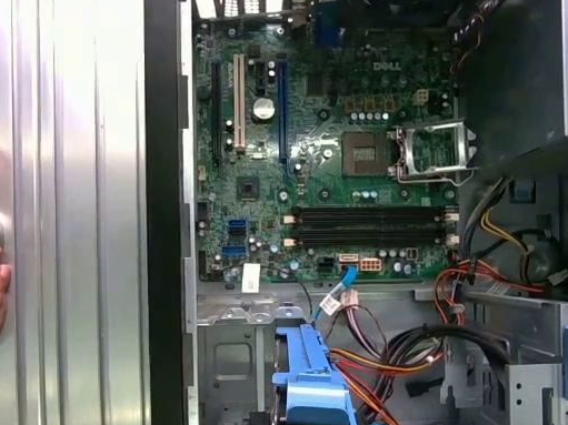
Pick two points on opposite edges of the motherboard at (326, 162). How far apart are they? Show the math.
True size ≈ 23.1 cm
Edge pixels: (325, 29), (327, 279)
Apparent size = √((327 − 325)² + (279 − 29)²) = 250 px
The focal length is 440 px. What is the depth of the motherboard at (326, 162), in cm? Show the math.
Distance = focal length × true size / apparent size = 440 × 23.1 / 250 = 40.7 cm
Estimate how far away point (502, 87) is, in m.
0.34
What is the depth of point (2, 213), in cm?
42.2
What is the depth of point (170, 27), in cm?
25.3
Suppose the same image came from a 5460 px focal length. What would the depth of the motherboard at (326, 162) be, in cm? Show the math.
Distance = focal length × true size / apparent size = 5460 × 23.1 / 250 = 504.5 cm
